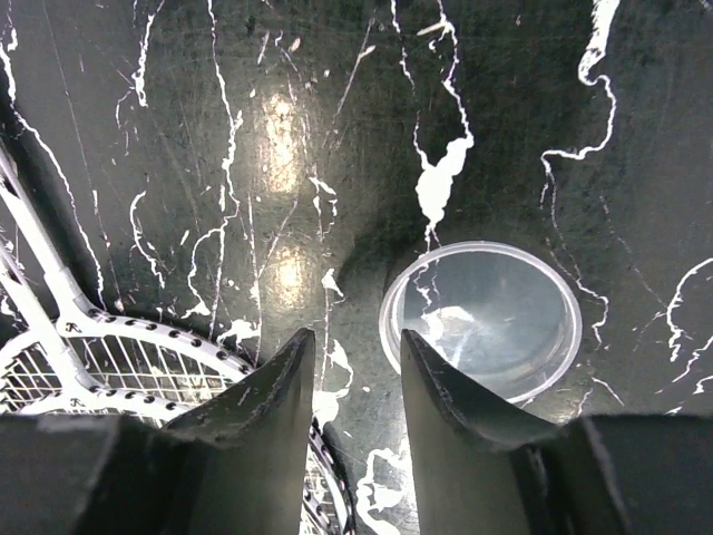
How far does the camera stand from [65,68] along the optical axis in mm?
140

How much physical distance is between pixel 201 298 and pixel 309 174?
7.1 cm

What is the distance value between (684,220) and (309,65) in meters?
0.118

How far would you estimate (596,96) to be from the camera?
0.115 meters

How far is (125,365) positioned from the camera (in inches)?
7.66

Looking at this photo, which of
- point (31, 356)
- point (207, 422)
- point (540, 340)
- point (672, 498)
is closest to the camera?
point (672, 498)

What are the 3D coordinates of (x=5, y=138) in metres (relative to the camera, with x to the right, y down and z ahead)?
(-0.129, -0.048, 0.156)

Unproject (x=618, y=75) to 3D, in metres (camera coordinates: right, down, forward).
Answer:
(0.067, -0.051, 0.112)

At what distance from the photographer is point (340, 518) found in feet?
0.708

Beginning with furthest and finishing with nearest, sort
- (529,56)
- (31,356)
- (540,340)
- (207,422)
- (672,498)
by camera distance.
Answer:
1. (31,356)
2. (540,340)
3. (529,56)
4. (207,422)
5. (672,498)

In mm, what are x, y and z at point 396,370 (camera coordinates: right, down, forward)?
(14, 39, 173)

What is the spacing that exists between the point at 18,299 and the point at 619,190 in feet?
0.725

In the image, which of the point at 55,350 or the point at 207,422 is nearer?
the point at 207,422

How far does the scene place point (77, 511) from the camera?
0.032m

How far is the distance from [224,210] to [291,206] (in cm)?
2.5

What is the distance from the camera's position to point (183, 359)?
0.190m

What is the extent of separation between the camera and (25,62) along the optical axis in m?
0.141

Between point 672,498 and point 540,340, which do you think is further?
point 540,340

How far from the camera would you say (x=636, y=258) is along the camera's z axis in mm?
134

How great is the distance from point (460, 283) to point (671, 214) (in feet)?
0.212

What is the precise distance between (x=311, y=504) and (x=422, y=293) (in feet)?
0.453

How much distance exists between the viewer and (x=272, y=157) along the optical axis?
141 millimetres
